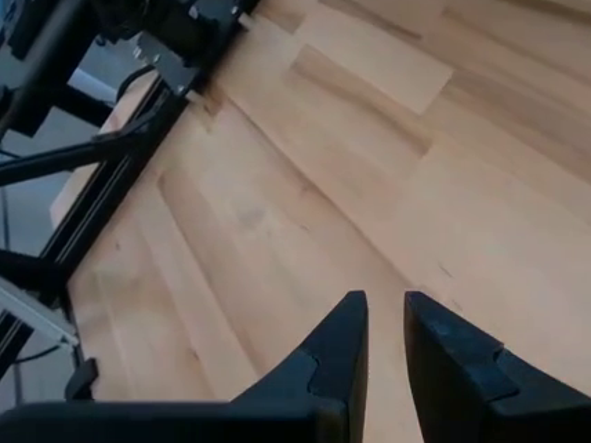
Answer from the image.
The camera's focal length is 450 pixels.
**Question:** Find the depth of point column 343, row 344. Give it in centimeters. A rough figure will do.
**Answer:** 8 centimeters.

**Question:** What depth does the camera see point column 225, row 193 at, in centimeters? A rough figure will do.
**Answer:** 46 centimeters.

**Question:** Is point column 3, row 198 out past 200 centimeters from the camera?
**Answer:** Yes.

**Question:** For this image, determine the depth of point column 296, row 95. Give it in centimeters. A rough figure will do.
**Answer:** 43 centimeters.

